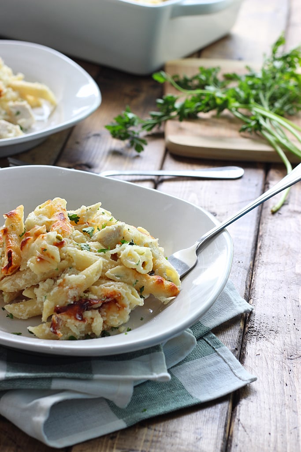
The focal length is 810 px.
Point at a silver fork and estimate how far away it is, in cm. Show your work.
Position in the image: (162, 173)
Edges: (11, 164), (242, 175)
Apparent size = sqrt((242 - 11)**2 + (175 - 164)**2) = 231 px
Actual size ~ 19.0 cm
Distance = focal length * actual size / apparent size = 810 * 19.0 / 231 = 66.6 cm
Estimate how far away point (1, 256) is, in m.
0.503
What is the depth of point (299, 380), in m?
0.497
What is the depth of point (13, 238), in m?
0.505
